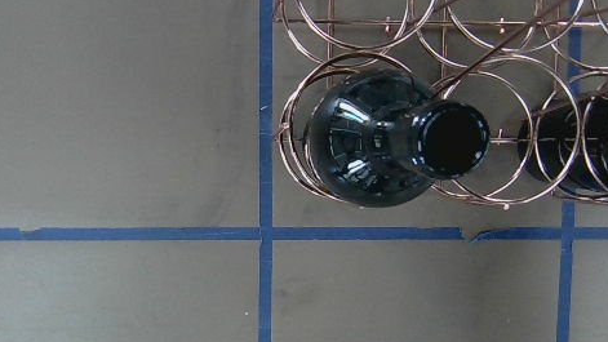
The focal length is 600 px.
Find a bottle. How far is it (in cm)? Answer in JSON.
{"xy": [380, 137], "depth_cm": 27.1}
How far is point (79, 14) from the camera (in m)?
0.45
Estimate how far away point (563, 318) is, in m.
0.47
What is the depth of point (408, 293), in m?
0.47
